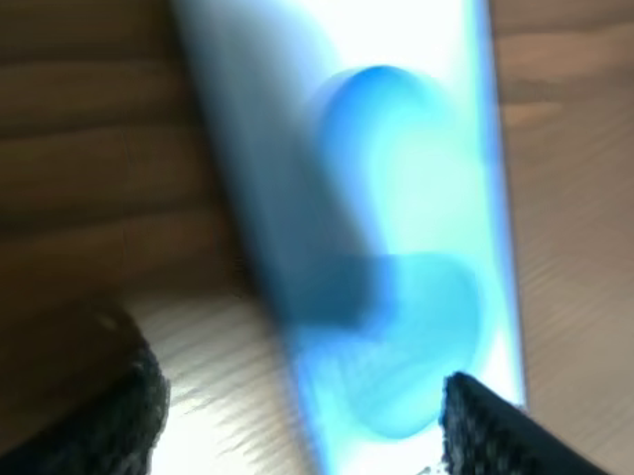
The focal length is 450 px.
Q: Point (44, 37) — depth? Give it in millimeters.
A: around 76 mm
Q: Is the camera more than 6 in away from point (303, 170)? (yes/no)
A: no
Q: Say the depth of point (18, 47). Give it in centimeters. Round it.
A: around 7 cm
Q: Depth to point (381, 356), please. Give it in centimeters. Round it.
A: around 12 cm
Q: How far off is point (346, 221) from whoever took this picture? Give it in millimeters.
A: around 110 mm
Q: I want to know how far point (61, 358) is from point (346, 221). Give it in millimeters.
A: around 68 mm
